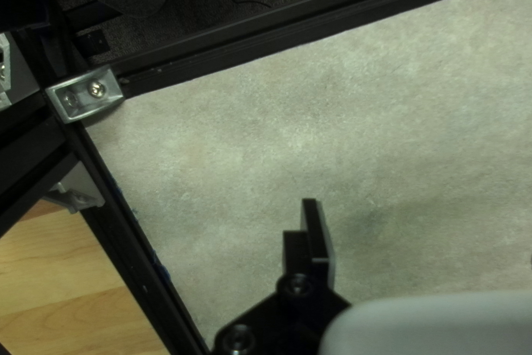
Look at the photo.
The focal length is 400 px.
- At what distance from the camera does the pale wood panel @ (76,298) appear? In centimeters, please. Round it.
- The depth is 30 centimeters.
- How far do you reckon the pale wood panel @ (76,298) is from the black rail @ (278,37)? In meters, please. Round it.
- It's about 0.24 meters.
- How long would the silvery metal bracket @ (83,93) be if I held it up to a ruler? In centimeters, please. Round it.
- Around 3 centimeters, longest side.
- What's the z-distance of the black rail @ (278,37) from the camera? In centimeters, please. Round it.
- Around 21 centimeters.
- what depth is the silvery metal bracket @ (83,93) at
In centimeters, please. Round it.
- Maybe 21 centimeters.
